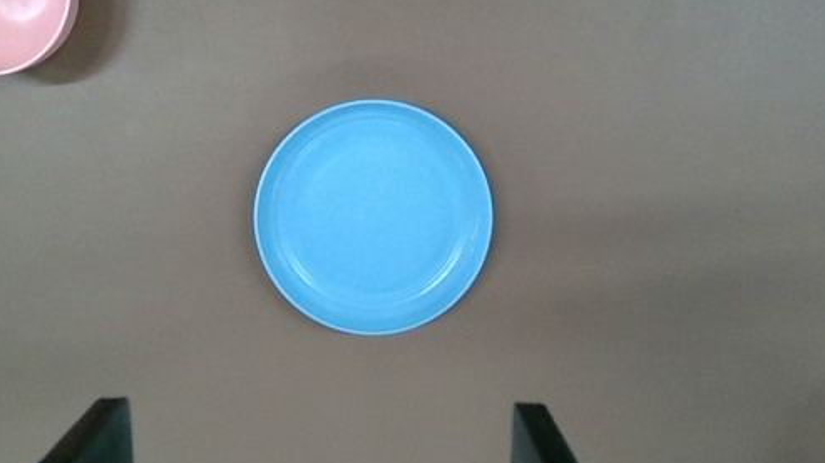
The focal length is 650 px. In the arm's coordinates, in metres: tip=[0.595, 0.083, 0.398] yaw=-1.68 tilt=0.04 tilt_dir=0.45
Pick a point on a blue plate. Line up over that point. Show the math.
Blue plate: at (374, 216)
Where the gripper would land: (365, 216)
Error right in the image: about 0.008 m
Error up in the image: about 0.000 m
Image right, in the arm's axes = (cos(yaw), sin(yaw)) = (cos(-1.68), sin(-1.68)) = (-0.109, -0.994)
Image up, in the arm's axes = (-sin(yaw), cos(yaw)) = (0.994, -0.109)
Move = error right * image right + error up * image up = 0.008 * (-0.109, -0.994) + 0.000 * (0.994, -0.109) = (-0.001, -0.008) m
Target = tip + move = (0.595, 0.083) + (-0.001, -0.008) = (0.594, 0.075) m
Distance to move = sqrt((-0.001)^2 + (-0.008)^2) = 0.008 m
Lined up already (within 0.02 m)? 0.008 < 0.02, so yes
